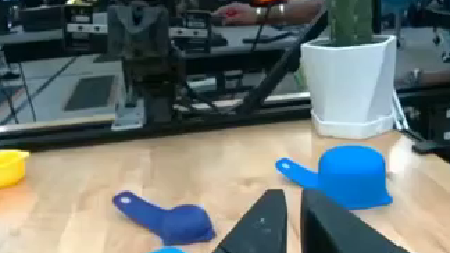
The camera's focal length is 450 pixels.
Q1. Tool tip moves 60cm along its heading. Still short of the handle seen at (x=290, y=168) afterwards?
a: No
b: Yes
A1. a

Q2. What's the horizontal offset of the blue cup seen at (x=352, y=177) from the tool tip in this view?
a: left: 9.3cm
b: right: 9.3cm
A2. b

Q3. Still short of the blue cup seen at (x=352, y=177) after the jaws advance 80cm straight ahead?
a: No
b: Yes
A3. a

